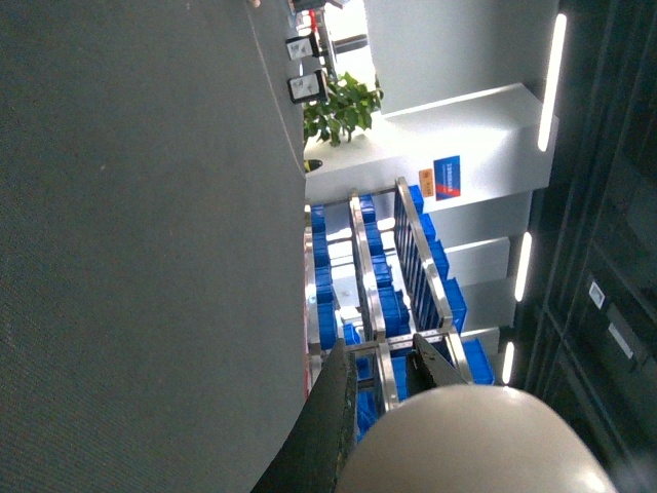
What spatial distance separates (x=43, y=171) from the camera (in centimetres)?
26.4

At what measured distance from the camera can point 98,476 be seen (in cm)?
25.8

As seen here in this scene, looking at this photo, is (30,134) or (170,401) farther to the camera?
(170,401)

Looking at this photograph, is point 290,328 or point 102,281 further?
point 290,328

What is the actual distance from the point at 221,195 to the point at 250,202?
0.145m

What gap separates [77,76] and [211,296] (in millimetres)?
258

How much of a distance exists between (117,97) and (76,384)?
257mm

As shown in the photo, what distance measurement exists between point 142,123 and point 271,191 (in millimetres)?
504

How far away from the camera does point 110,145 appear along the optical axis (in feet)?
1.134

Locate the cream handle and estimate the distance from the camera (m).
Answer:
(472, 443), 0.068 m

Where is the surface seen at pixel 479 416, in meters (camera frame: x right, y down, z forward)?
(0.025, 0.028, 0.073)

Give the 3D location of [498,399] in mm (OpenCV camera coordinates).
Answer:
(29, 27, 76)

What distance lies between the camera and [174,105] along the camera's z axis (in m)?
0.498

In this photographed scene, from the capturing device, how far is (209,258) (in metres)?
0.507

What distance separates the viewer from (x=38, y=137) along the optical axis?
0.874ft

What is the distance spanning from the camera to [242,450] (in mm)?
478

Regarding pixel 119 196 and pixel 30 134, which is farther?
pixel 119 196

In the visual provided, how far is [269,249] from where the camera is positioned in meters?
0.792
